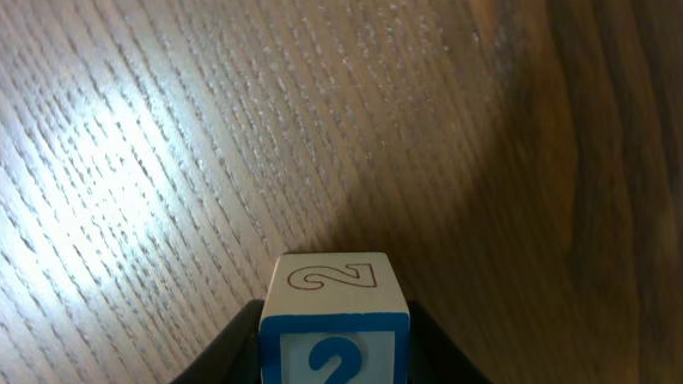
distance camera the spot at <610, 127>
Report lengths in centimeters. About 10.0cm.
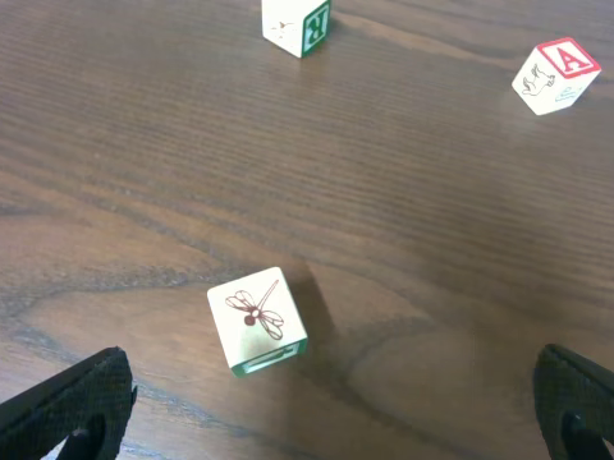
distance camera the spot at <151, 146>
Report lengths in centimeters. About 22.2cm.
